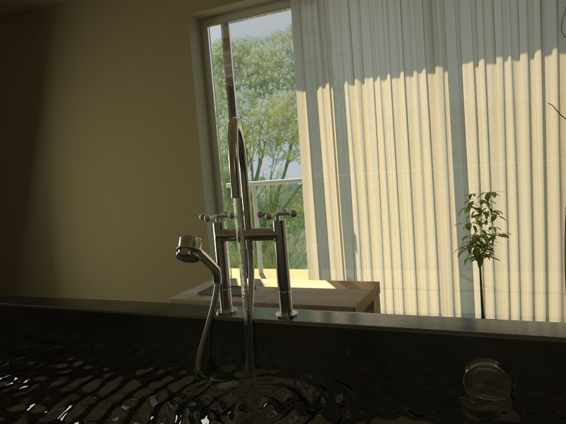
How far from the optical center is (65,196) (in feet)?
14.5

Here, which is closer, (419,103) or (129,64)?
(419,103)

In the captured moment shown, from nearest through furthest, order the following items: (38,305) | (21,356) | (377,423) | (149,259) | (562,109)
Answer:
1. (377,423)
2. (21,356)
3. (38,305)
4. (562,109)
5. (149,259)

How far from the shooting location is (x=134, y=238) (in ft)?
13.5

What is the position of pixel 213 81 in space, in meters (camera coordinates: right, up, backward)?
(-0.55, 0.97, -3.86)

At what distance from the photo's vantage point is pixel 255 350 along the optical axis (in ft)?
3.75

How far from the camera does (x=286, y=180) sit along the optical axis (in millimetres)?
3684

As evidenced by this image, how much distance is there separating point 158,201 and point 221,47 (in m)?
1.32

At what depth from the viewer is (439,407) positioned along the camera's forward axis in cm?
90

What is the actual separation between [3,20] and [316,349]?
15.7 feet

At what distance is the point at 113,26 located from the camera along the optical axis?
157 inches

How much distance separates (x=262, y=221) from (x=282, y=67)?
117 cm

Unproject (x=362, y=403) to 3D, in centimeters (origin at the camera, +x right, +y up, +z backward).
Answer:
(15, -38, -94)

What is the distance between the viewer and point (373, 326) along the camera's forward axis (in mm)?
1025

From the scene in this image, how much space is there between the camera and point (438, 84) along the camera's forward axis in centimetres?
298

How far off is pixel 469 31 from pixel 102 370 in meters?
2.69

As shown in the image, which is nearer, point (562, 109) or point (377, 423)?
point (377, 423)

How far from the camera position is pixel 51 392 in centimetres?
109

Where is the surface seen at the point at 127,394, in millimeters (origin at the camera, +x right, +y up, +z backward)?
(-336, -412, -1061)

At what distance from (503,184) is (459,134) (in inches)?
15.4

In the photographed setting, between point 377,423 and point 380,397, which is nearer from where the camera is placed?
point 377,423

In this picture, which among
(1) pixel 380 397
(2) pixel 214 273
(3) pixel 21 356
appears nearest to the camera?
(1) pixel 380 397

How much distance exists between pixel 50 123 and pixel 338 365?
4.14 metres
